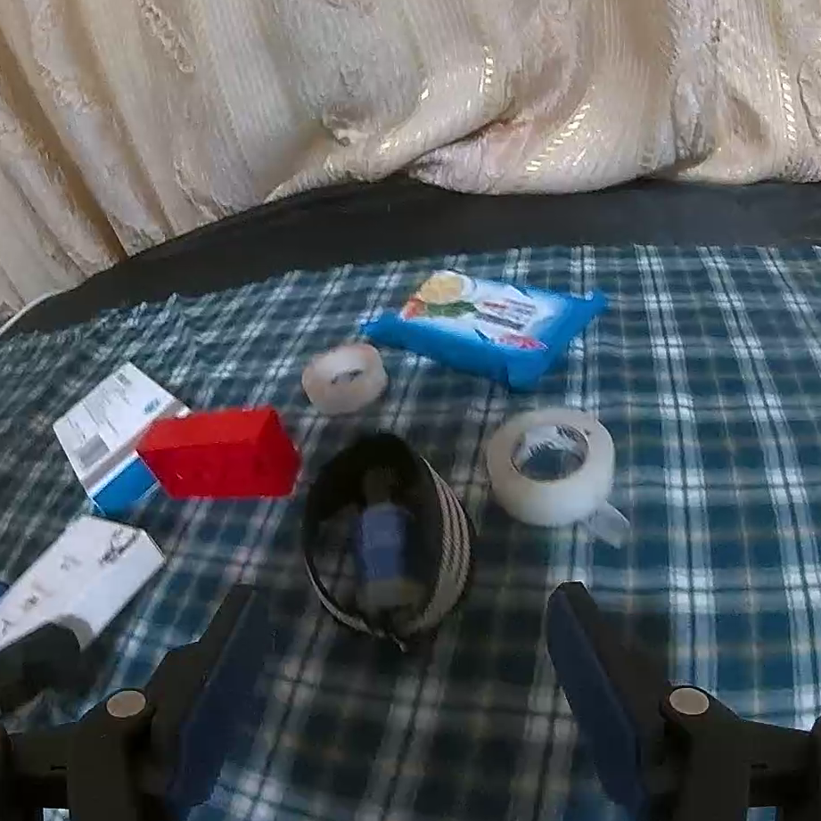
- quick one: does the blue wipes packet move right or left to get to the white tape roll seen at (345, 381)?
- left
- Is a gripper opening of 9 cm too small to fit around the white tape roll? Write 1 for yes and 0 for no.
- 0
